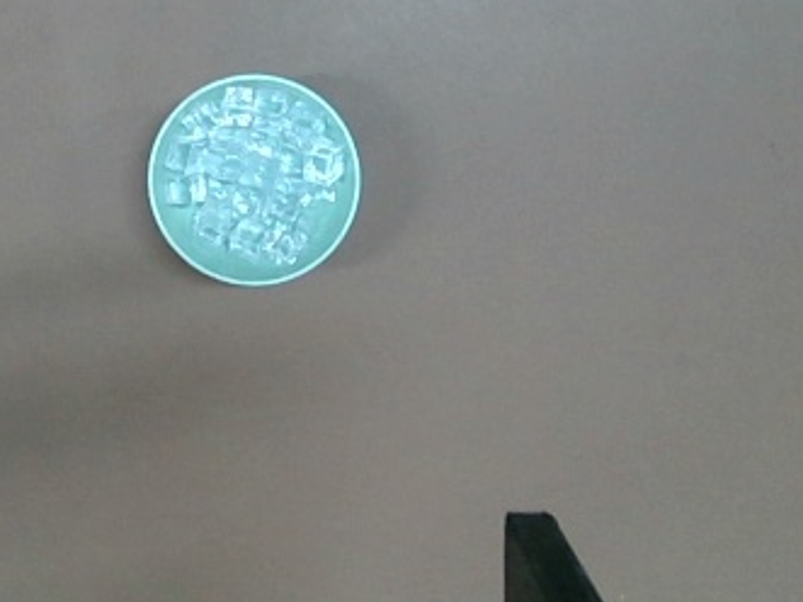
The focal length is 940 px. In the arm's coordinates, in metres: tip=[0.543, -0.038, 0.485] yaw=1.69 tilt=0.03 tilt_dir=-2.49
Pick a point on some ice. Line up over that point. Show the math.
Ice: at (253, 171)
Going straight down, the gripper lands at: (279, 221)
Offset right in the image ≈ -0.016 m
Offset up in the image ≈ 0.033 m
Image right, in the arm's axes = (cos(yaw), sin(yaw)) = (cos(1.69), sin(1.69)) = (-0.119, 0.993)
Image up, in the arm's axes = (-sin(yaw), cos(yaw)) = (-0.993, -0.119)
Move = offset right × image right + offset up × image up = -0.016 × (-0.119, 0.993) + 0.033 × (-0.993, -0.119) = (-0.031, -0.020) m
Target = tip + move = (0.543, -0.038) + (-0.031, -0.020) = (0.512, -0.058) m
Distance to move = √((-0.031)² + (-0.020)²) = 0.037 m
Lined up already (within 0.02 m)? 0.037 ≥ 0.02, so no
